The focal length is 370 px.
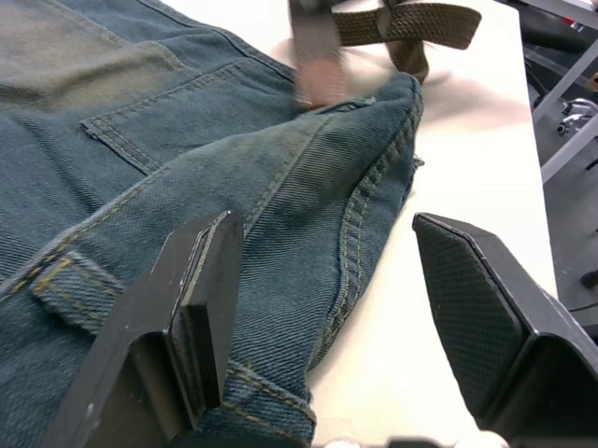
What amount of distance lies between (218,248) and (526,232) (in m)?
0.207

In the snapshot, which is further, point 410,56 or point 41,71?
point 410,56

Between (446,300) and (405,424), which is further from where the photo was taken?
(405,424)

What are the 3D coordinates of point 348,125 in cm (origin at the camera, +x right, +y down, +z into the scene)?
(2.5, -4.6, 17.4)

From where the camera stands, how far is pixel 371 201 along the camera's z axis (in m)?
0.163

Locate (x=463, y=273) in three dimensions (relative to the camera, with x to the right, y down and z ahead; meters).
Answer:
(0.034, 0.010, 0.073)

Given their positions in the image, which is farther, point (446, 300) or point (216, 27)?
point (216, 27)

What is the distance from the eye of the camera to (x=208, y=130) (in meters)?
0.208

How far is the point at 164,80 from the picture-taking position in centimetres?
23.8

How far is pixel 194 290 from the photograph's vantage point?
0.062 m

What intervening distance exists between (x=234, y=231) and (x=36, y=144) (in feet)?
0.417

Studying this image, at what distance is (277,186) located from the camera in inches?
5.70

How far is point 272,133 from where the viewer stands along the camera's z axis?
15.8cm

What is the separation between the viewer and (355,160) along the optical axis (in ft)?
0.544

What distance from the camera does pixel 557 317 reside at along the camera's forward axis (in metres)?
0.057

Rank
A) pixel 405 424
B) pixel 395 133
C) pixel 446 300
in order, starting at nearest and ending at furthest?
pixel 446 300 < pixel 405 424 < pixel 395 133

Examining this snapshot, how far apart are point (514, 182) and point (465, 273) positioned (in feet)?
0.678

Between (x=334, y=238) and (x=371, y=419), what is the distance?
7.0cm

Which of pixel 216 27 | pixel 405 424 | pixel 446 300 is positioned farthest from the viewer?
pixel 216 27

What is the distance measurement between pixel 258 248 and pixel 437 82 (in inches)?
10.54

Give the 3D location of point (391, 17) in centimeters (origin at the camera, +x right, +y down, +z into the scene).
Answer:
(7.4, -15.7, 27.9)

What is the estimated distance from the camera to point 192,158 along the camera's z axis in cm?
15.4

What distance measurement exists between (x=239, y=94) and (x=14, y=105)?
0.123m
